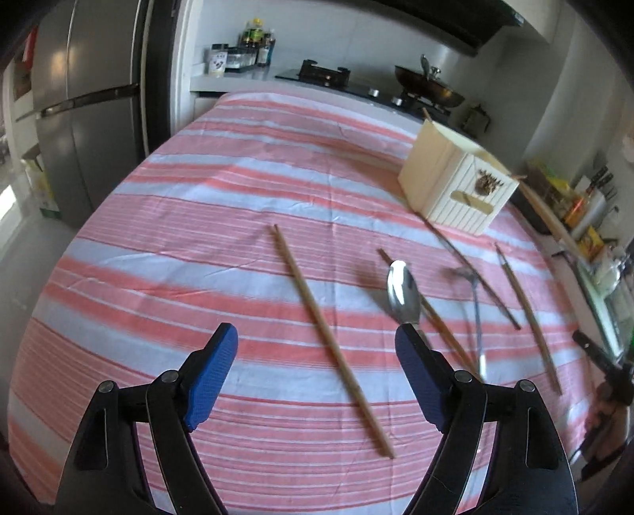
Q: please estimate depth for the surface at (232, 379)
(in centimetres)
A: 14.7 cm from the camera.
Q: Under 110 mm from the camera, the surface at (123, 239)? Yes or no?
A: no
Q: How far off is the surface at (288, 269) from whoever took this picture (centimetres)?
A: I'd estimate 22.1 cm.
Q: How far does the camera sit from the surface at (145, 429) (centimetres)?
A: Looks like 10.4 cm.
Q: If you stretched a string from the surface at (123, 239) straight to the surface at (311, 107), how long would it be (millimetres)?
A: Around 564 mm.
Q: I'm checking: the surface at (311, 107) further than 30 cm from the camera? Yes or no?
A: yes
